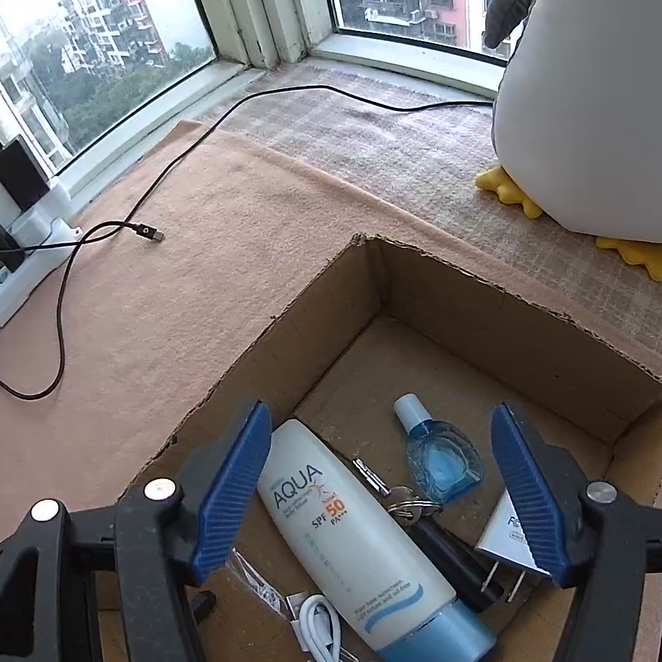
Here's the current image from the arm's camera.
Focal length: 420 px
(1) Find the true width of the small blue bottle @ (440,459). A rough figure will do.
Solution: 29 millimeters
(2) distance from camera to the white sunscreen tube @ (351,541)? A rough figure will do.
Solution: 152 millimeters
